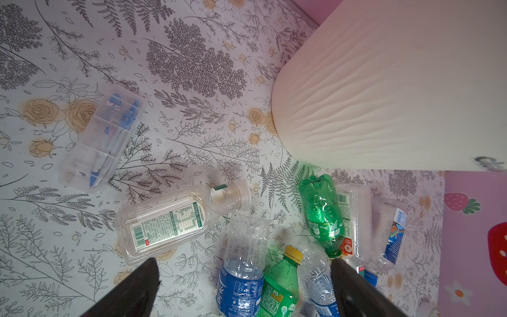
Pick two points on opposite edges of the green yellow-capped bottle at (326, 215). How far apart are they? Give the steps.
Physical span ≈ 5.9 cm
Opposite edges: (307, 220), (340, 212)
Span in pixels = √((340 - 307)² + (220 - 212)²) = 34 px
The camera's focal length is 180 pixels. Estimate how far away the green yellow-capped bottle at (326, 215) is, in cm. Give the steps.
Distance from the camera = focal length × physical span / span in pixels = 180 × 5.9 / 34 = 31.2 cm
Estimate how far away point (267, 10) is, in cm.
34.5
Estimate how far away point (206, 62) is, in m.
0.288
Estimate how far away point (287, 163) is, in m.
0.348
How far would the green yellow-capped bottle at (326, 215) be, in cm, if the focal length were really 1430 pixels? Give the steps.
Distance from the camera = focal length × physical span / span in pixels = 1430 × 5.9 / 34 = 248.1 cm
